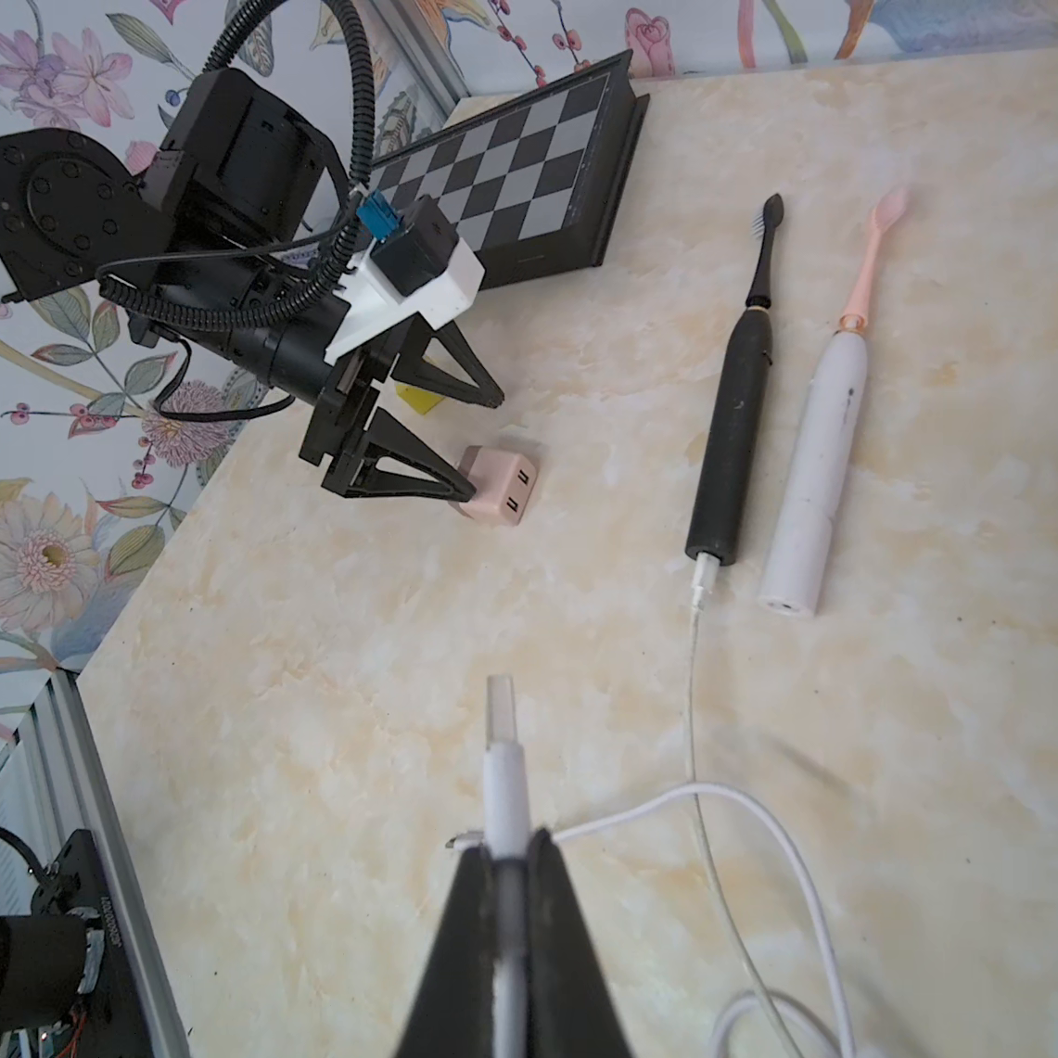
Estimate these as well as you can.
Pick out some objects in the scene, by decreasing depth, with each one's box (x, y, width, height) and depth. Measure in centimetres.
- black checkered box: [372, 53, 276, 234]; 46.9 cm
- black electric toothbrush: [685, 194, 99, 373]; 30.8 cm
- white pink electric toothbrush: [758, 186, 151, 431]; 27.7 cm

